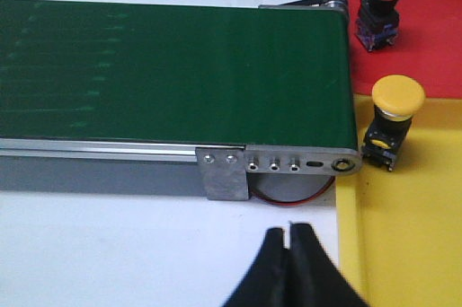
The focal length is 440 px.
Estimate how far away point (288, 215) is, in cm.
34.6
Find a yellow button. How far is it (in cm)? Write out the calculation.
Location: (398, 95)
Edges: (372, 95), (424, 95)
Apparent span = 424 − 372 = 52 px
Real span ≈ 3.7 cm
Depth = focal length × real span ÷ apparent span = 440 × 3.7 ÷ 52 = 31.3 cm
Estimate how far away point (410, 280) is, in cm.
31.6
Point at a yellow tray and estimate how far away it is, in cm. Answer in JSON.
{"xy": [458, 239], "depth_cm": 33.4}
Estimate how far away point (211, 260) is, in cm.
32.3
